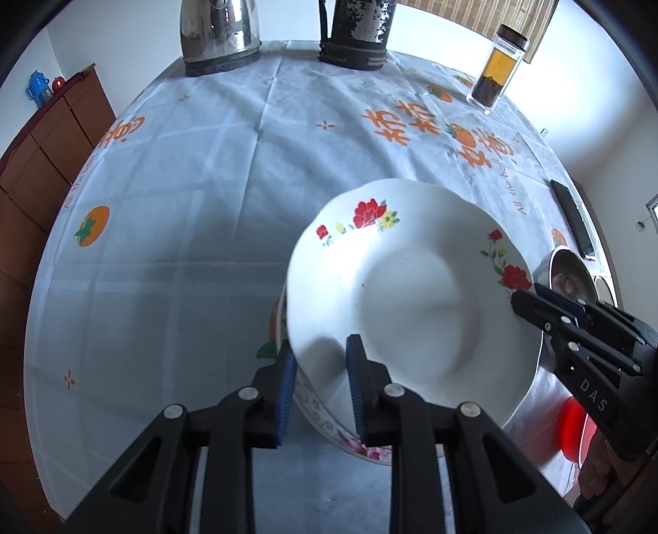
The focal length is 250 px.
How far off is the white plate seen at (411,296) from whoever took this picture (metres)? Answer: Maybe 0.158m.
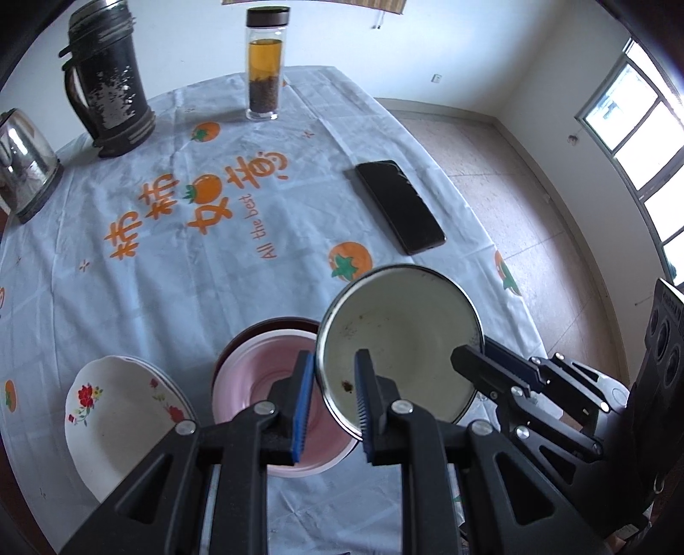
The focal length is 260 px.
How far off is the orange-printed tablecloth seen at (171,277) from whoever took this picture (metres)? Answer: Maybe 0.257m.
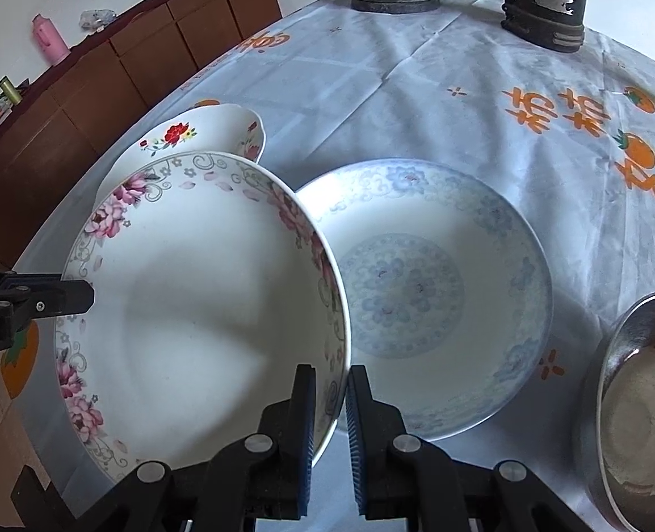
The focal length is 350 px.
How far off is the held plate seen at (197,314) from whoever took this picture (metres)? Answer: Maybe 0.165m.
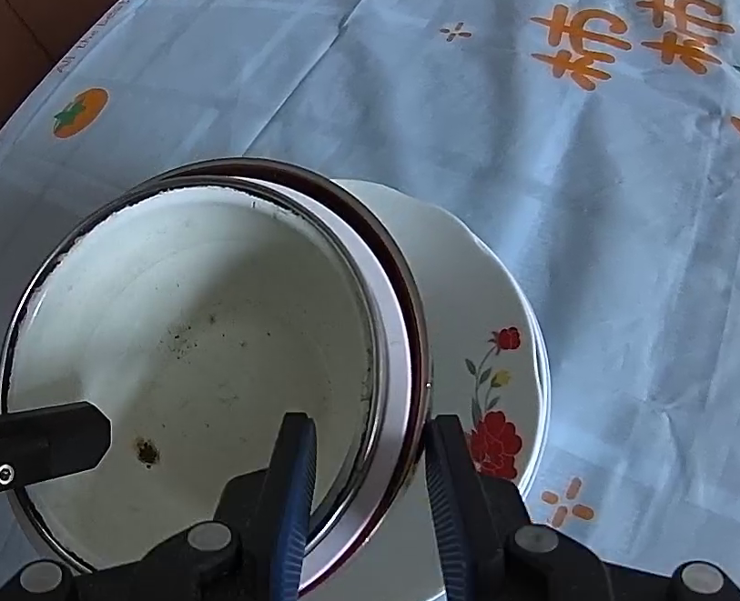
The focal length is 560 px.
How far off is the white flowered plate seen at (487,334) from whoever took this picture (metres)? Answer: Maybe 0.193m.
